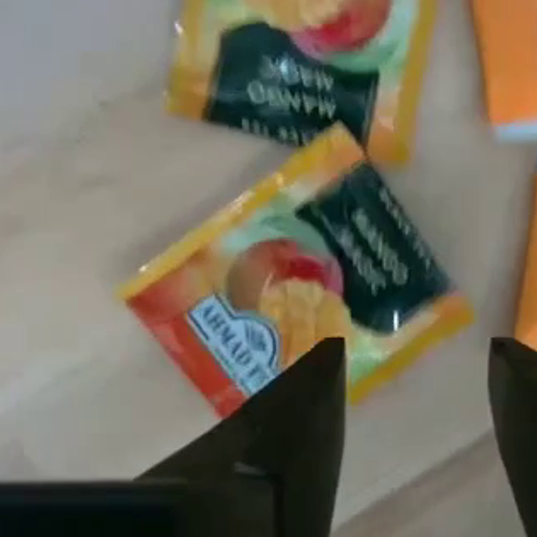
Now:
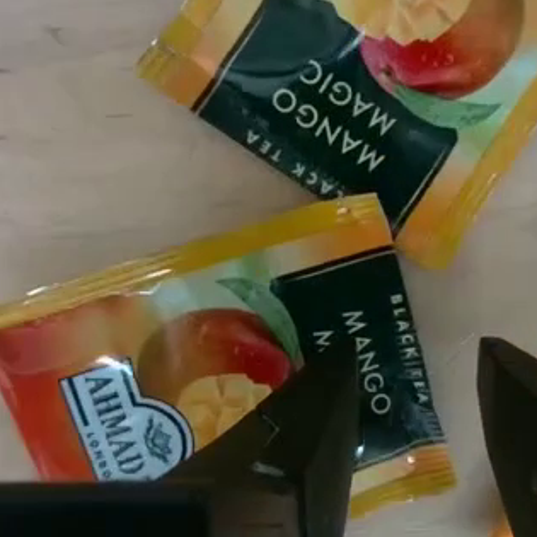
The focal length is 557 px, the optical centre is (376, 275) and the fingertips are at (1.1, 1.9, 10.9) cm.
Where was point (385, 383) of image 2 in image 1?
[398, 261]
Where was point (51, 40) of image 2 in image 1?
[103, 110]
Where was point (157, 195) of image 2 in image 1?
[202, 180]
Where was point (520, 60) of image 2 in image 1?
[400, 2]
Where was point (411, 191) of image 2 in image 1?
[362, 120]
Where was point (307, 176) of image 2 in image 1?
[290, 136]
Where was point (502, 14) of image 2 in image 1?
out of view
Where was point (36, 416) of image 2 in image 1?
[177, 343]
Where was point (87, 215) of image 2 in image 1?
[165, 207]
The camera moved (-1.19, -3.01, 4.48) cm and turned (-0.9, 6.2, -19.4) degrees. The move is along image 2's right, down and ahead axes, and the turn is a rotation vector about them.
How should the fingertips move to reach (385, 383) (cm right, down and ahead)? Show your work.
In image 1: (398, 261)
Lens distortion: small
Without the rotation = (398, 261) rotated by (0.9, -6.2, 19.4) degrees = (344, 250)
Shift in y = 250 - 383 = -133 px
Pixels from centre = 250 - 275 = -25 px
Depth = (focal length × move down - pixels from centre × move ahead) / shift = (557 × (-3.01) - (-25) × 4.48) / (-133) = (-1676.57 - (-112)) / (-133) = -1564.57 / (-133) = 11.8 cm
Right of the camera = (x - centre x) × depth / focal length = (385 - 376) × 11.8 / 557 = 0.2 cm
Down from the camera = (y - centre y) × depth / focal length = (383 - 275) × 11.8 / 557 = 2.3 cm
Offset = (right, down, depth) - fingertips = (0.2, 2.3, 11.8) - (1.1, 1.9, 10.9) = (-0.9, 0.4, 0.9) cm
Would the fingertips close on that exact spot? maybe
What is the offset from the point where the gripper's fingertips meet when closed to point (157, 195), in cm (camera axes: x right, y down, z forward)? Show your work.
In image 1: (202, 180)
Lens distortion: small
Without the rotation = (202, 180) rotated by (0.9, -6.2, 19.4) degrees = (179, 102)
Shift in y = 102 - 195 = -93 px
Pixels from centre = 102 - 275 = -173 px
Depth = (focal length × move down - pixels from centre × move ahead) / shift = (557 × (-3.01) - (-173) × 4.48) / (-93) = (-1676.57 - (-775.04)) / (-93) = -901.53 / (-93) = 9.7 cm
Right of the camera = (x - centre x) × depth / focal length = (157 - 376) × 9.7 / 557 = -3.8 cm
Down from the camera = (y - centre y) × depth / focal length = (195 - 275) × 9.7 / 557 = -1.4 cm
Offset = (right, down, depth) - fingertips = (-3.8, -1.4, 9.7) - (1.1, 1.9, 10.9) = (-4.9, -3.3, -1.2) cm
Would the fingertips close on that exact spot? no
